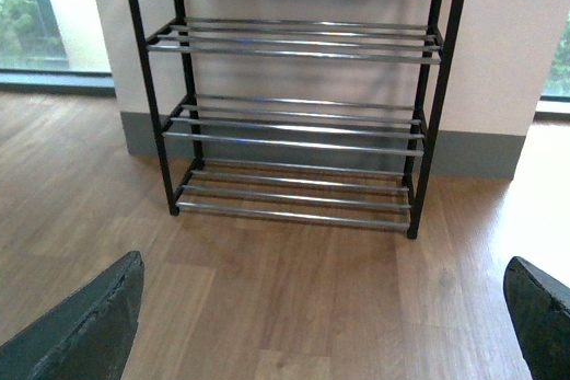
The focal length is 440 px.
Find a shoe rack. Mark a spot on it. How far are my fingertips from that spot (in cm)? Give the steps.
Where the fingertips would meet: at (323, 267), depth ≈ 10.0 cm
Shoe rack: at (239, 183), depth ≈ 103.0 cm
Forward = object depth − fingertip depth = 103.0 − 10.0 = 93.0 cm
Right of the fingertips ≈ -12.6 cm
Down from the fingertips ≈ 1.0 cm
Total distance = √(forward² + right² + down²) = √(93.0² + (-12.6)² + 1.0²) = 93.9 cm
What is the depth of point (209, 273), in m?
0.785
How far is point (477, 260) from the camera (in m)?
0.802
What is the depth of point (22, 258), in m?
0.819
